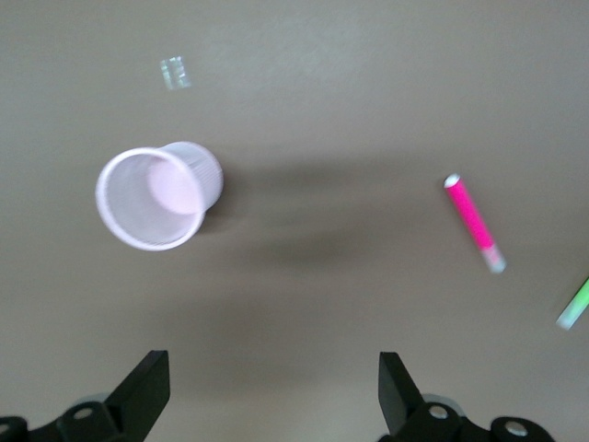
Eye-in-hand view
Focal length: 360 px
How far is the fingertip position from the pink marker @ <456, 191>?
31.0 centimetres
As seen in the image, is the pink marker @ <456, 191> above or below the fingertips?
above
